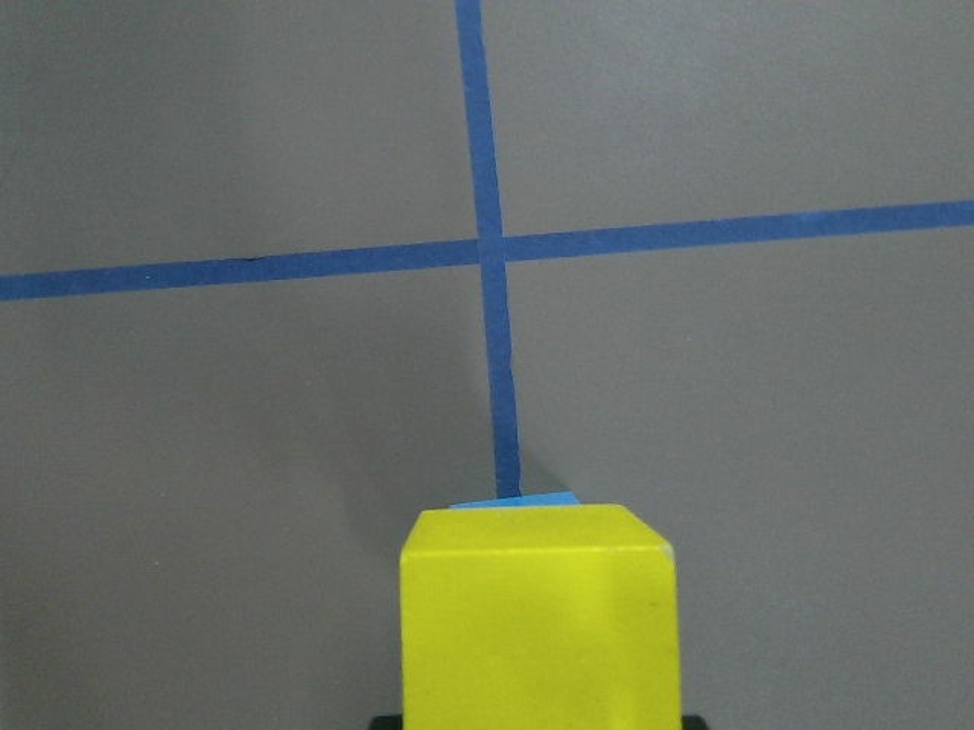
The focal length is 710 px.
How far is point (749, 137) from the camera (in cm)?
27.9
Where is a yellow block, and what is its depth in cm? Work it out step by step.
Pixel: (539, 609)
Edges: (402, 617), (676, 617)
Apparent size = 676 − 402 = 274 px
Physical size ≈ 5.2 cm
Depth = focal length × physical size ÷ apparent size = 710 × 5.2 ÷ 274 = 13.5 cm
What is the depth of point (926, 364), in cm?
27.7
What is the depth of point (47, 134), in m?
0.281
